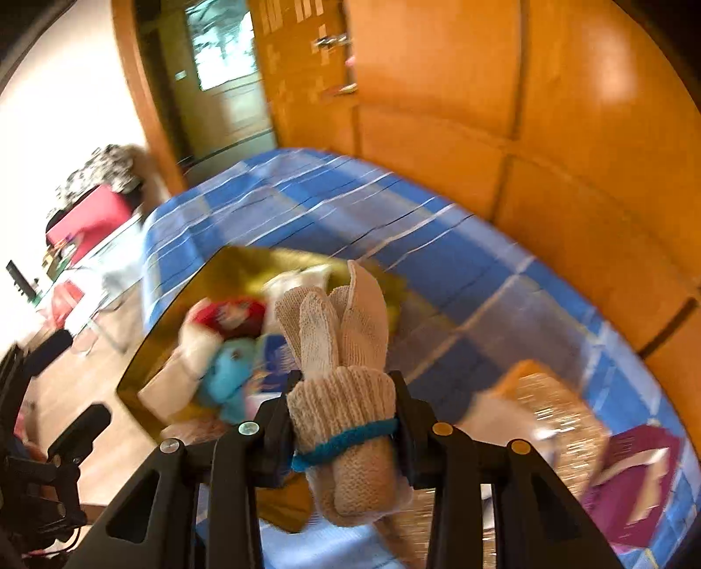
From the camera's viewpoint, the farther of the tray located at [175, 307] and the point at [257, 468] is the tray located at [175, 307].
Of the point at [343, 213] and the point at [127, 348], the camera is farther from the point at [127, 348].
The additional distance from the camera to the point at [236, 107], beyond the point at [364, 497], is 95.7 in.
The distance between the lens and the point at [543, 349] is 10.5 in.
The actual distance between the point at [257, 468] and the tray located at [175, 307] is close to 12.8 in.
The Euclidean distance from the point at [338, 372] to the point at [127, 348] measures 56.7 in.
